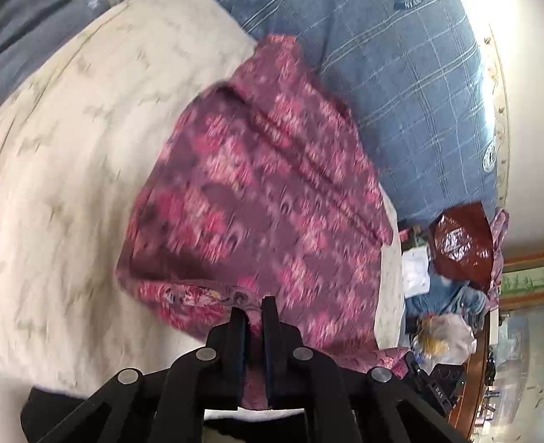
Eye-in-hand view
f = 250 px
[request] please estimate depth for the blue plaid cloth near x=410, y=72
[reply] 35.9 centimeters.
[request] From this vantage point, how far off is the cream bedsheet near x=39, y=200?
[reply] 10.7 centimeters.
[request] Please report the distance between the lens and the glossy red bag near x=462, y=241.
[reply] 67.0 centimeters.
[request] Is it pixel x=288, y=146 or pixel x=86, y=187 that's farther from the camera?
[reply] Pixel x=288, y=146.
